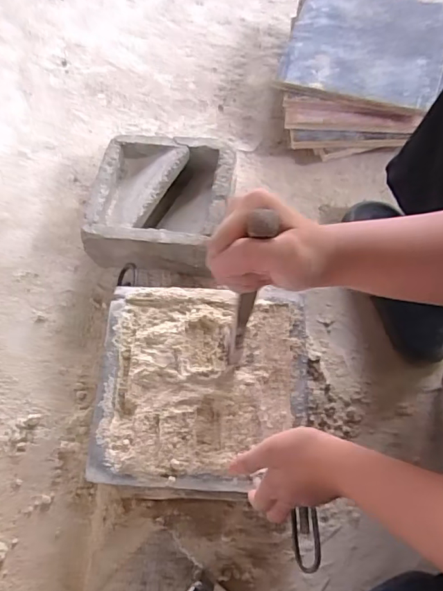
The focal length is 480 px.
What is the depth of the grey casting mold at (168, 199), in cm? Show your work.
Edges: (86, 207), (226, 207)
Physical span ≈ 21.6 cm
Span in the image = 226 - 86 = 140 px
Depth = focal length · physical span / span in the image = 480 · 21.6 / 140 = 74.1 cm
